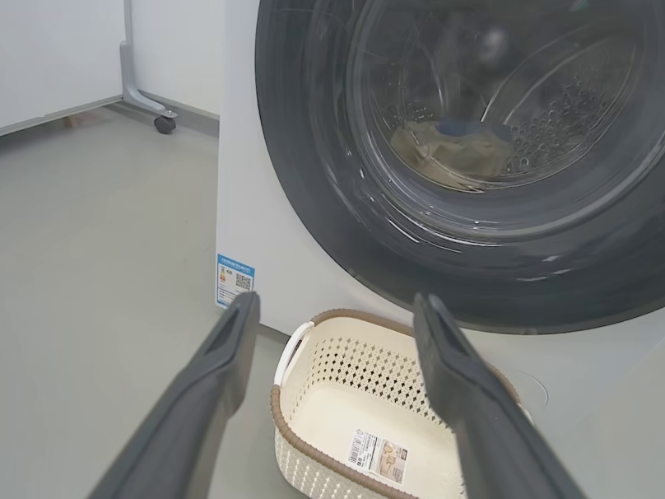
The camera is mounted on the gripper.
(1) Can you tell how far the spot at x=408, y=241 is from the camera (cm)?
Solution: Maybe 47.8 cm.
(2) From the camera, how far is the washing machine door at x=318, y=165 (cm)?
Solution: Looks like 46.1 cm.
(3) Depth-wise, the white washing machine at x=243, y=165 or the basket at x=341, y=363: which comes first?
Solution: It looks like the white washing machine is nearer.
